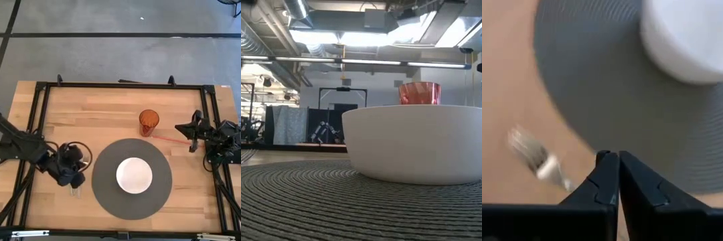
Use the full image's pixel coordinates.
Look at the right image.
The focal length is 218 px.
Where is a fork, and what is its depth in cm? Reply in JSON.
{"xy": [535, 159], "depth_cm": 21.9}
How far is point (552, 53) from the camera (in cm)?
24.9
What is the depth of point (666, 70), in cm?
25.7
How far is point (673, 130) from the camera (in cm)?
24.8
